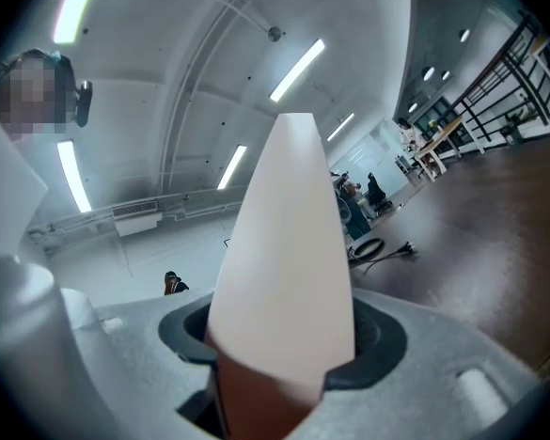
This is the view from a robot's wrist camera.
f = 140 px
Operator: Depth-wise, point 266,130 or point 381,133: which comes first? Tell me briefly.
Robot: Point 266,130 is closest.
Operator: Along the viewing direction, how far away is point 151,207? Tell me briefly.
Robot: Roughly 2.46 metres from the viewpoint.
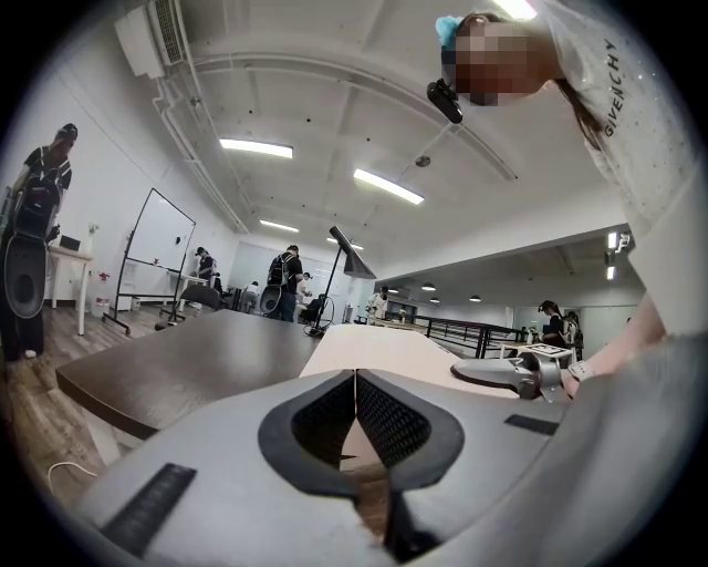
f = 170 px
Operator: Depth-wise, point 446,187 or point 292,328: which comes first? Tell me briefly.
Robot: Point 292,328 is closest.
Operator: Along the viewing direction, how far away is point 343,130? Tell me briefly.
Robot: Roughly 2.31 metres from the viewpoint.
